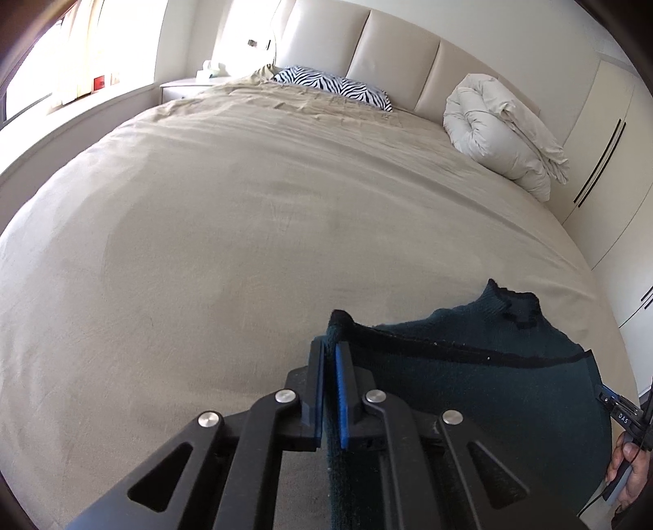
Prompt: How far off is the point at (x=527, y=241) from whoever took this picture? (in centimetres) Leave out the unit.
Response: 42.8

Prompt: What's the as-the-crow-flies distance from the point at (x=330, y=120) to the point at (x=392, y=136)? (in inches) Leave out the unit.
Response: 7.6

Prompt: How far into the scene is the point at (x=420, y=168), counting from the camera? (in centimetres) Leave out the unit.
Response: 46.5

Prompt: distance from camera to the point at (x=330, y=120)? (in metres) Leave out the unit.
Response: 0.549

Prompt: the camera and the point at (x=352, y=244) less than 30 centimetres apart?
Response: yep

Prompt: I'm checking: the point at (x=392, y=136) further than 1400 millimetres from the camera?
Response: nope

